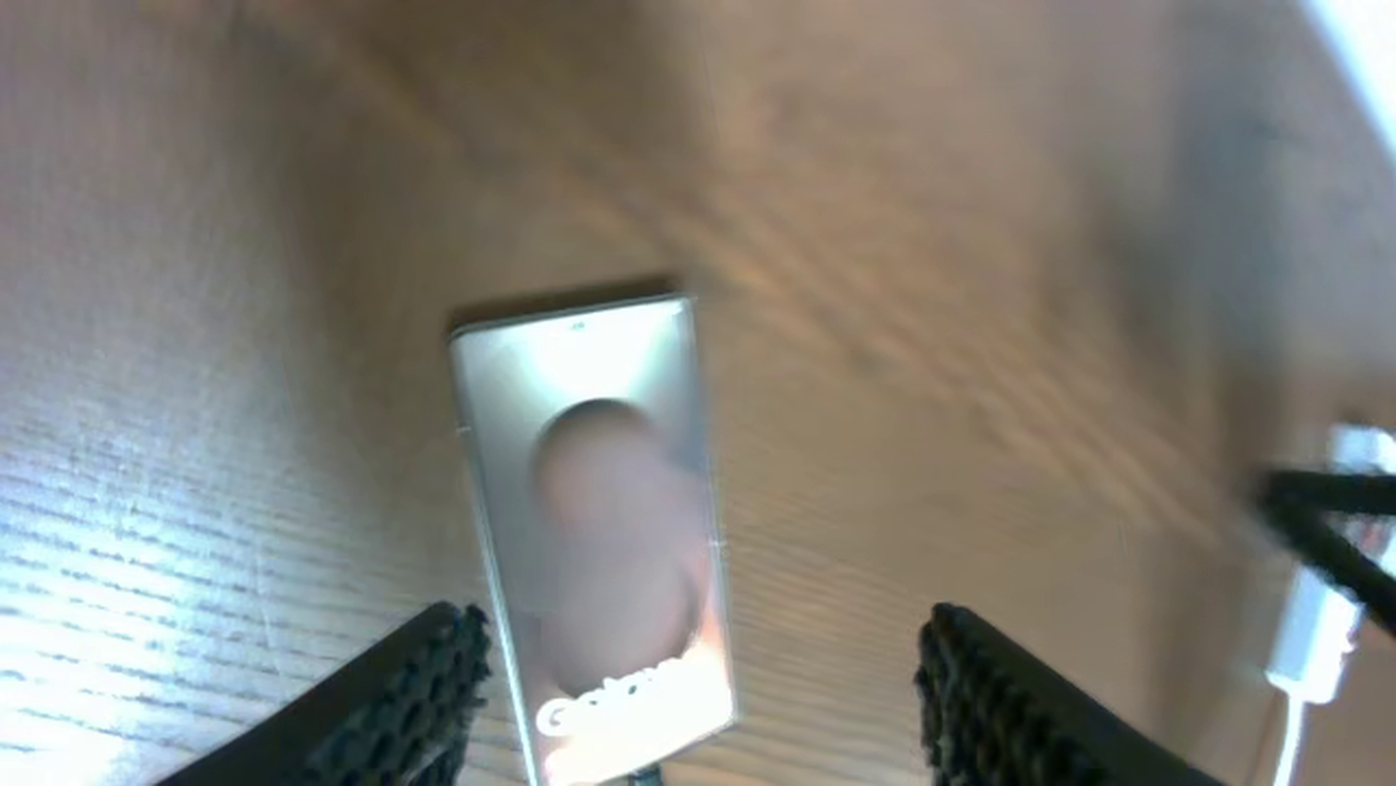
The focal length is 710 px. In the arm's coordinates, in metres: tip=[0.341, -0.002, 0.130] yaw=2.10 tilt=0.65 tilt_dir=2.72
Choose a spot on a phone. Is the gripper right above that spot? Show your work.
Phone: at (579, 380)
Where the gripper would land: (458, 467)
Error right in the image ≈ 0.034 m
Error up in the image ≈ 0.026 m
Image right, in the arm's axes = (cos(yaw), sin(yaw)) = (cos(2.10), sin(2.10)) = (-0.505, 0.863)
Image up, in the arm's axes = (-sin(yaw), cos(yaw)) = (-0.863, -0.505)
Move = error right · image right + error up · image up = 0.034 · (-0.505, 0.863) + 0.026 · (-0.863, -0.505) = (-0.040, 0.016) m
Goal = tip + move = (0.341, -0.002) + (-0.040, 0.016) = (0.301, 0.014) m
Length of the move = √((-0.040)² + 0.016²) = 0.043 m
Lined up (within 0.02 m)? 0.043 ≥ 0.02, so no
